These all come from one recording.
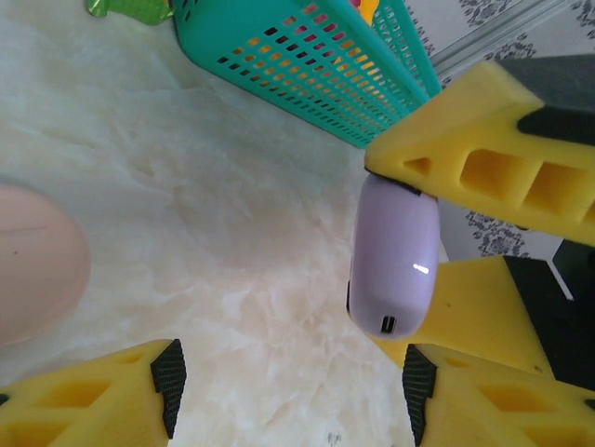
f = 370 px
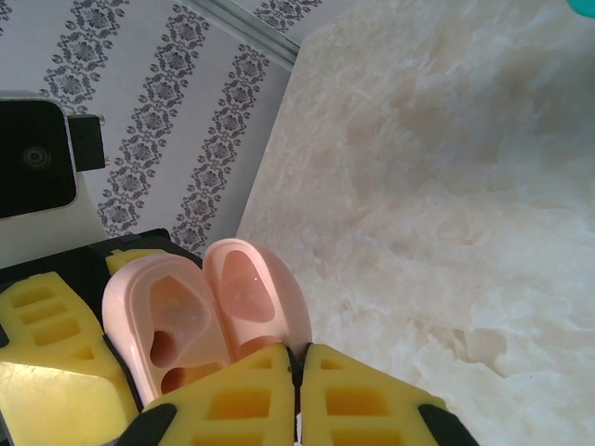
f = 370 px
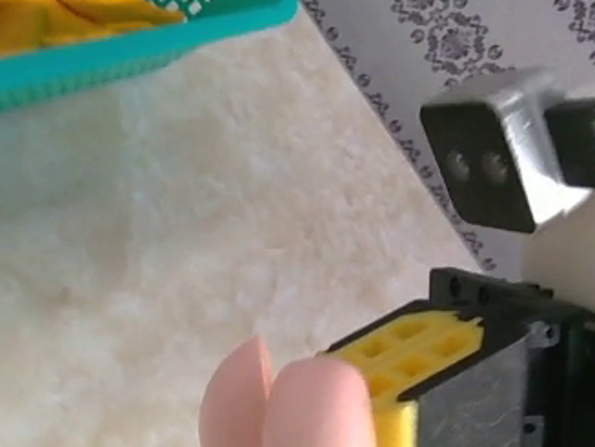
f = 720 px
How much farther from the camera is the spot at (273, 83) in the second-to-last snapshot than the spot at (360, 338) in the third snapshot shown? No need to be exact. 56 cm
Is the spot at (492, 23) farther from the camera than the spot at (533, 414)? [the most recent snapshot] Yes
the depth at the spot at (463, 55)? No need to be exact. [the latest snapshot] 70 cm
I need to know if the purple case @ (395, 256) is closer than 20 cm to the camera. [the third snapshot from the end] Yes
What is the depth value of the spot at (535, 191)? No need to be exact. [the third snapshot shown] 19 cm
